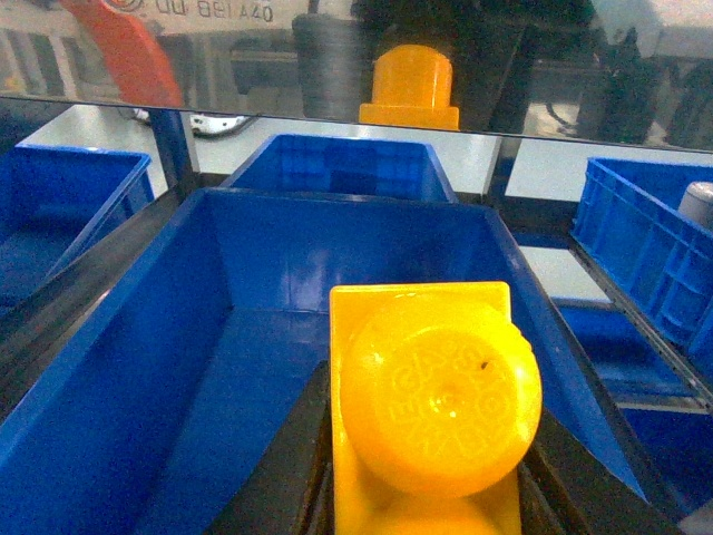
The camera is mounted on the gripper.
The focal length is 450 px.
Relative to the camera, the yellow block @ [437, 407] sits at a depth of 7 centimetres.
The distance between the lens and the large blue bin @ [224, 369] is 53 centimetres.
Between the yellow block @ [437, 407] and the large blue bin @ [224, 369], the distance is 50 centimetres.
The image puts the surface at [191, 467] at a depth of 42 centimetres.
Comparing the surface at [417, 322] and the surface at [55, 320], the smaller distance from the camera belongs to the surface at [417, 322].
